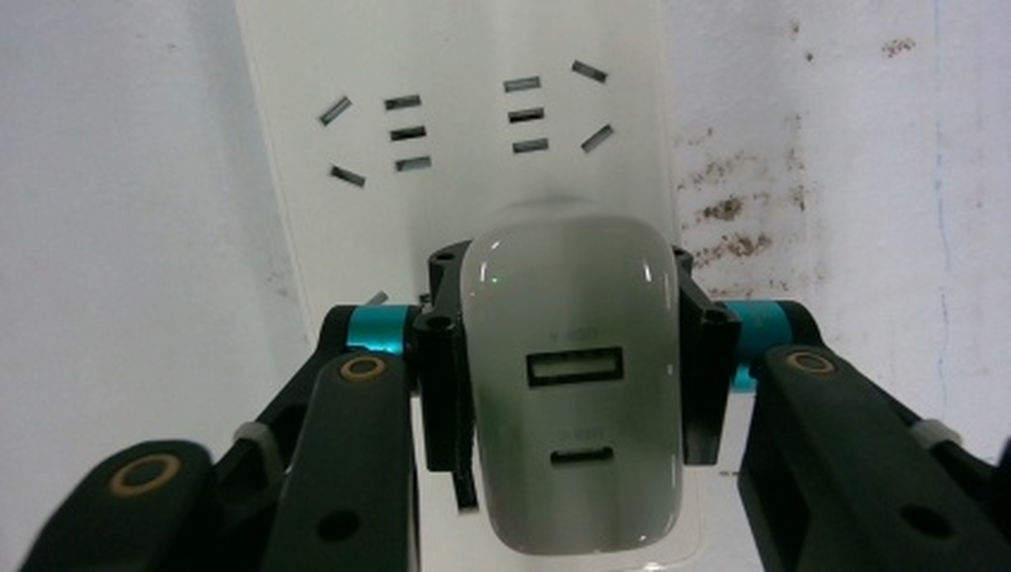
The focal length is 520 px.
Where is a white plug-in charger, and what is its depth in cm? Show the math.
Pixel: (571, 277)
Edges: (473, 380), (678, 374)
Span in the image = √((678 - 473)² + (380 - 374)²) = 205 px
Physical span ≈ 3.2 cm
Depth = focal length · physical span / span in the image = 520 · 3.2 / 205 = 8.1 cm
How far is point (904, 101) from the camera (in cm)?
13.6
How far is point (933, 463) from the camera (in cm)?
5.5
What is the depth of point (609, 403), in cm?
8.0
